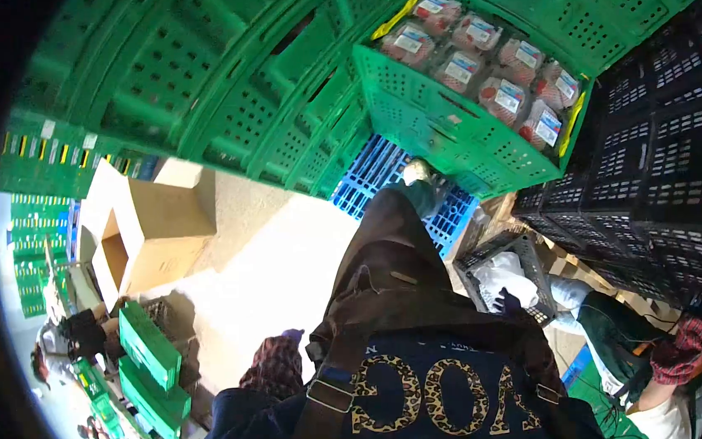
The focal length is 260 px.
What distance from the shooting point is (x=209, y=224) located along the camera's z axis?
1525 millimetres

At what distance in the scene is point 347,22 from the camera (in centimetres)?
45.5

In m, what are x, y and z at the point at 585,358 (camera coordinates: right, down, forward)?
(1.721, 1.070, 1.079)

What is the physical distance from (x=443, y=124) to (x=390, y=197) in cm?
27.6

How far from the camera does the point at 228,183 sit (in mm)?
1500

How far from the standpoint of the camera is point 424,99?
60.7 cm

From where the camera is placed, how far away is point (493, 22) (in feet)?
1.647

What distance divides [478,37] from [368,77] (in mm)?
345

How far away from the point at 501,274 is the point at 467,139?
0.812m

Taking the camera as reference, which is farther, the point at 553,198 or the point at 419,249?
the point at 553,198

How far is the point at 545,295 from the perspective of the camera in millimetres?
968

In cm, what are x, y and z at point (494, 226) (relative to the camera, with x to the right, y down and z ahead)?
(76.3, 3.5, 121.2)

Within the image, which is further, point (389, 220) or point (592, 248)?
point (592, 248)

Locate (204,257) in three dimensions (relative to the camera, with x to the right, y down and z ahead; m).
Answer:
(-1.005, 0.251, 1.517)

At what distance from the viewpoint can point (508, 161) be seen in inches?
22.53

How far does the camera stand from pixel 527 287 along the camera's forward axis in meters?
1.060

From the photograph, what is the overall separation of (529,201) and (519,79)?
0.663m

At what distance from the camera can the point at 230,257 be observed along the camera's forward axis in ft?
4.827

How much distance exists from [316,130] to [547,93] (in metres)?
0.674

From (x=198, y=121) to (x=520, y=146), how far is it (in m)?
0.653
